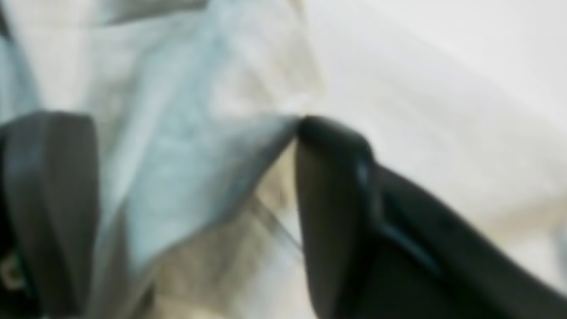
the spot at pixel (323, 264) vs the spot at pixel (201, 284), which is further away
The spot at pixel (201, 284)
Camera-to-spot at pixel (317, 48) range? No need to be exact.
Roughly 161 mm
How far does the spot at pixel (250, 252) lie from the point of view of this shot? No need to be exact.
Roughly 134 mm
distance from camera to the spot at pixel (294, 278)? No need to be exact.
Roughly 136 mm
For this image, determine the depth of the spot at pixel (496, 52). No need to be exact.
Roughly 177 mm
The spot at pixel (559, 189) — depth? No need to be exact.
Roughly 176 mm
